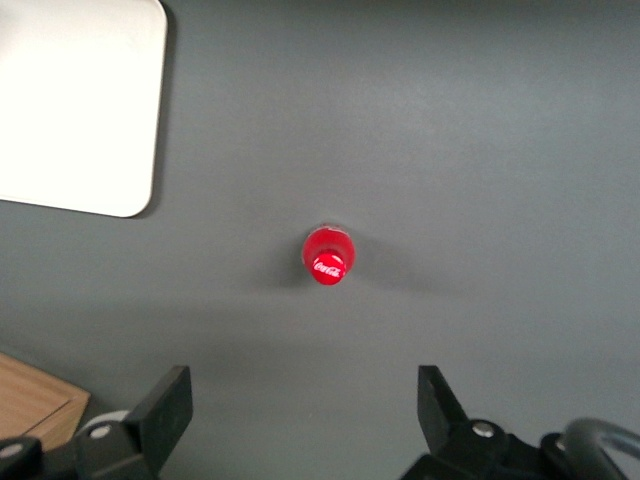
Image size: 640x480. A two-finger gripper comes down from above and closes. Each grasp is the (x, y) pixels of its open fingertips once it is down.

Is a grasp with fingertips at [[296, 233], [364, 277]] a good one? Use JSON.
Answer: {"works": true}

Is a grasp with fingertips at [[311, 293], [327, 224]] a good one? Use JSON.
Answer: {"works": true}

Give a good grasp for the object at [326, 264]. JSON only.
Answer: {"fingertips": [[288, 253], [364, 266]]}

